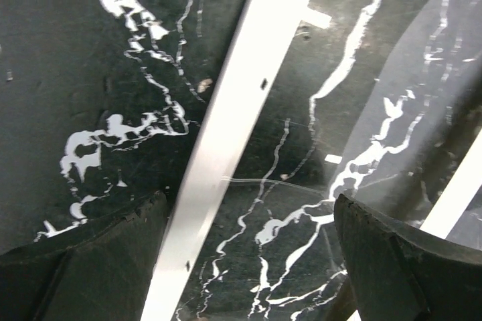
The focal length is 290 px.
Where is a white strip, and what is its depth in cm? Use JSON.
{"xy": [264, 33], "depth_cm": 11.9}
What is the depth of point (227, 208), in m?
0.16
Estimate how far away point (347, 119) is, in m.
0.14
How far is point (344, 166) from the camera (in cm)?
15.7
